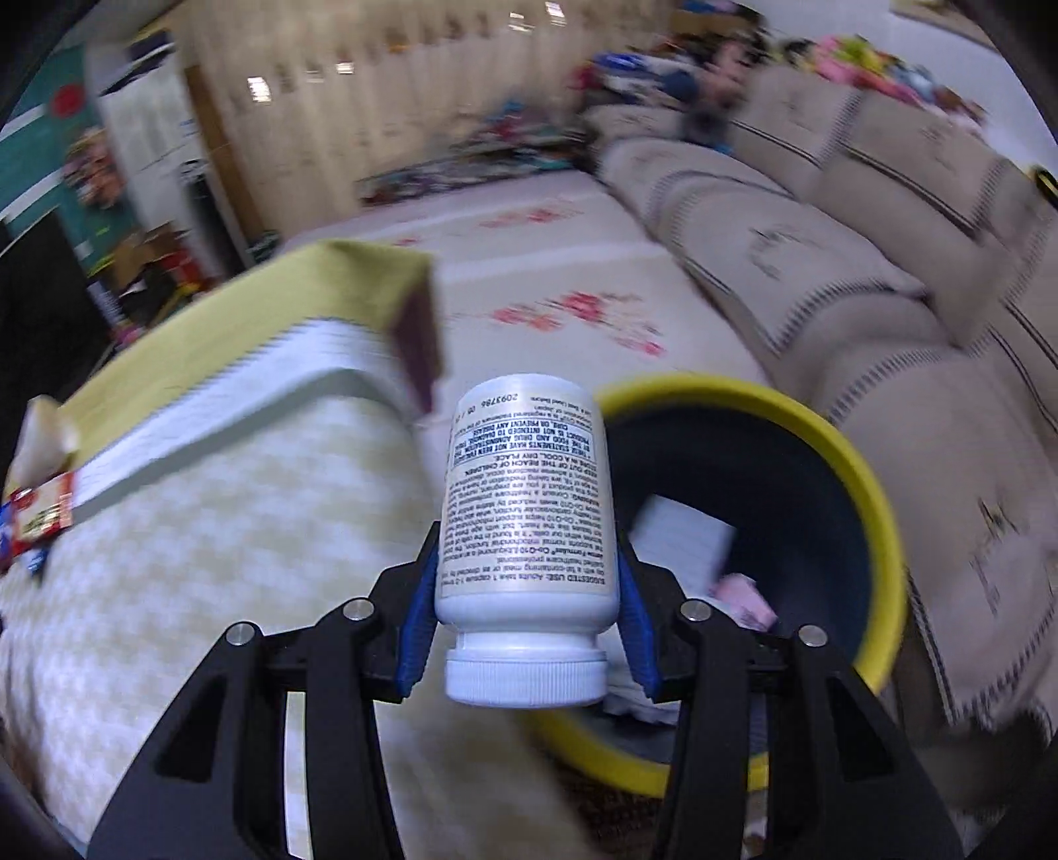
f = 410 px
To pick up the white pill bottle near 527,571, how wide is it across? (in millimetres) 42
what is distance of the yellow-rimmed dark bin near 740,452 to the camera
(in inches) 9.6
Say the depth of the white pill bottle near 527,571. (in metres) 0.080
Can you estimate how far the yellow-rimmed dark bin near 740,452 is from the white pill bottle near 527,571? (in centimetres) 21.8
